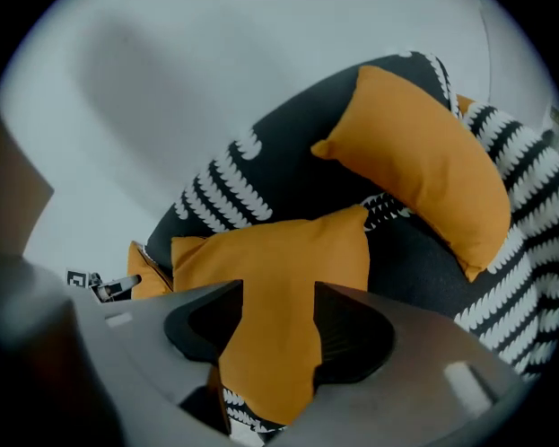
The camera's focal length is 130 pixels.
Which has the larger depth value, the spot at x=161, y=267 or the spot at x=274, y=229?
the spot at x=161, y=267
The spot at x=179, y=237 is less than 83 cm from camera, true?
yes
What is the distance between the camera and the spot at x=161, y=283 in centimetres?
46.0 cm
